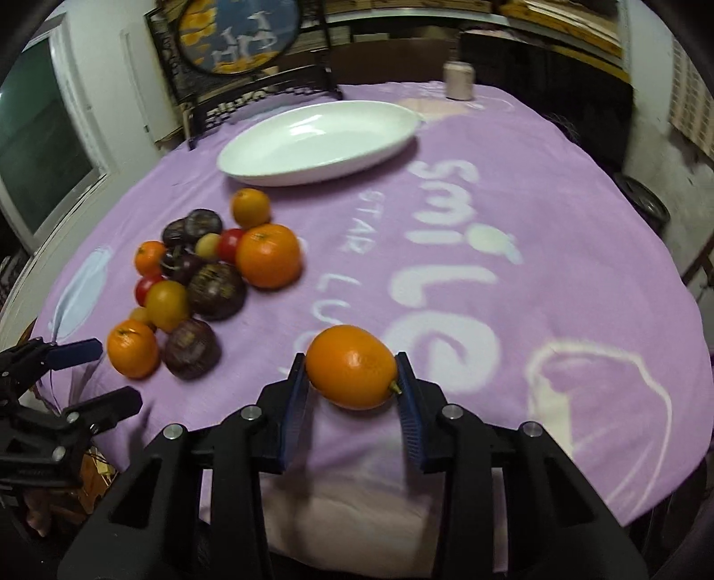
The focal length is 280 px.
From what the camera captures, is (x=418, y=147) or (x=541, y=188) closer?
(x=541, y=188)

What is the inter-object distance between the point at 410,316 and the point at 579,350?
0.107 m

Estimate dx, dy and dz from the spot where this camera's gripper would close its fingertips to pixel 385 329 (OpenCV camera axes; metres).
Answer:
(0.017, -0.015, 0.021)

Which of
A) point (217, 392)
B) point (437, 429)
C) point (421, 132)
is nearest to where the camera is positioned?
point (437, 429)

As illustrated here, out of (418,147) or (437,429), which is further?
(418,147)

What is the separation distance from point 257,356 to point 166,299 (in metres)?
0.080

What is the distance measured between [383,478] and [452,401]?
48 millimetres

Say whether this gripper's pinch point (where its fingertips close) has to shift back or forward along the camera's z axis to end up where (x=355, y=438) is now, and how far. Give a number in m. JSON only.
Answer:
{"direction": "back", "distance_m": 0.018}

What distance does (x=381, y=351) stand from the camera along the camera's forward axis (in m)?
0.106

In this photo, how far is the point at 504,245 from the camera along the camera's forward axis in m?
0.174

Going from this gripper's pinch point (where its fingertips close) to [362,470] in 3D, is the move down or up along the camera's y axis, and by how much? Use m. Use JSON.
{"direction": "down", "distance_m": 0.040}

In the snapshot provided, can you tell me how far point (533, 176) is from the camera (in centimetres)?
22.5

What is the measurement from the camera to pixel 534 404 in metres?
0.106

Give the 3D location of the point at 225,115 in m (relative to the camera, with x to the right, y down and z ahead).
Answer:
(-0.322, -0.443, 0.531)

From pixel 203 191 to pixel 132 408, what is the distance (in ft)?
0.925

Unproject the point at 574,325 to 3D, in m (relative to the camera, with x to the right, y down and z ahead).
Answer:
(0.134, 0.021, 0.126)

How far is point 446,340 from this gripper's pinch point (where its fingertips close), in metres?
0.051

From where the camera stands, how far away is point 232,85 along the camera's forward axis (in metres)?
1.026

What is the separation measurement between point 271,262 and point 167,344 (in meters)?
0.086

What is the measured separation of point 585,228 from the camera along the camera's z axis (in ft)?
0.559

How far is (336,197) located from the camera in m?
0.242

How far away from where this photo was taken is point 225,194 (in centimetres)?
28.9

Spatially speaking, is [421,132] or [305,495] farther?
[421,132]

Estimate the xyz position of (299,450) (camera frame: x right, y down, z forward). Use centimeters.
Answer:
(-2.5, 7.3, 11.0)

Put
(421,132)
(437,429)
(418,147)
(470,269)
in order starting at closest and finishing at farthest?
(437,429) < (470,269) < (418,147) < (421,132)

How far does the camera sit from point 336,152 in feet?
0.965

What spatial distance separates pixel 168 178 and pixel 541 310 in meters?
0.562
